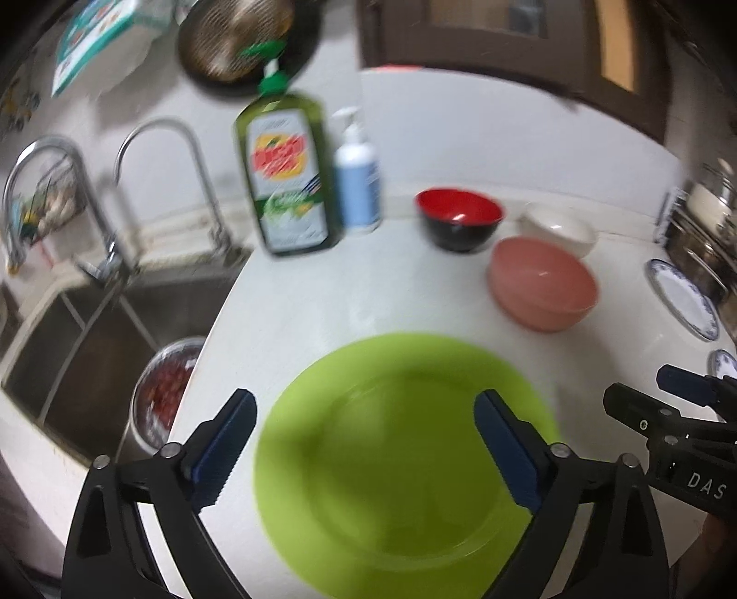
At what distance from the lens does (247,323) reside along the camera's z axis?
11.66 inches

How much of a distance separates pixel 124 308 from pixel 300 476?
54.5 cm

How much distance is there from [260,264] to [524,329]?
346 millimetres

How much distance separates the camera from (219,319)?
12.01 inches

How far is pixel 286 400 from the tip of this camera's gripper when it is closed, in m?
0.10

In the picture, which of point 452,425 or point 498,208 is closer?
point 452,425

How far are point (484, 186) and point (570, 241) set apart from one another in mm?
182

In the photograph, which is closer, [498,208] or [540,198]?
[498,208]

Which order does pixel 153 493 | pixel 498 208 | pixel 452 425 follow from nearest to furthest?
pixel 153 493 < pixel 452 425 < pixel 498 208

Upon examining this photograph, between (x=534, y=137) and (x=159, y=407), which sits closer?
(x=534, y=137)

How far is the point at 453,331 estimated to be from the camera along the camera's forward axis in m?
0.27

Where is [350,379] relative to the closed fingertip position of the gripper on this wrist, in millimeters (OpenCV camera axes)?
(-12, 19, 95)

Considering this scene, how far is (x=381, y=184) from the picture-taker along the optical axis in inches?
16.78

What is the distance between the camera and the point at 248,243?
1.417 feet

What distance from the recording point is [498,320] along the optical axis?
0.28 m

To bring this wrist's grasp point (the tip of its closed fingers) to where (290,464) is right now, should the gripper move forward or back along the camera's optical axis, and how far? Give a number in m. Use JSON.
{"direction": "forward", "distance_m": 0.042}

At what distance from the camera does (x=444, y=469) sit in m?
0.17

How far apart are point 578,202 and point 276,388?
590 mm

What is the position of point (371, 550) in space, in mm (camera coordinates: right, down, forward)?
(4, 151, 133)

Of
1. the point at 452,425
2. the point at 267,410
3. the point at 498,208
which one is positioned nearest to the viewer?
the point at 452,425

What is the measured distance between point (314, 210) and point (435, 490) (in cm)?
32.7

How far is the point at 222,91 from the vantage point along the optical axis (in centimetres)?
28.3

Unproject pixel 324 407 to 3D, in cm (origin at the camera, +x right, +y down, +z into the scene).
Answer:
(-3.1, 7.3, 20.9)

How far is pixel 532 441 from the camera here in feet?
0.23

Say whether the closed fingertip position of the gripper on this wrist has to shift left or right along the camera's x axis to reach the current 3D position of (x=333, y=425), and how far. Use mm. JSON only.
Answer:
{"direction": "left", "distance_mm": 24}

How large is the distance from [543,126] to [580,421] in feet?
1.44

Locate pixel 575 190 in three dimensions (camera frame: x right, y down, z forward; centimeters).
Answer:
(40.1, -23.3, 39.3)
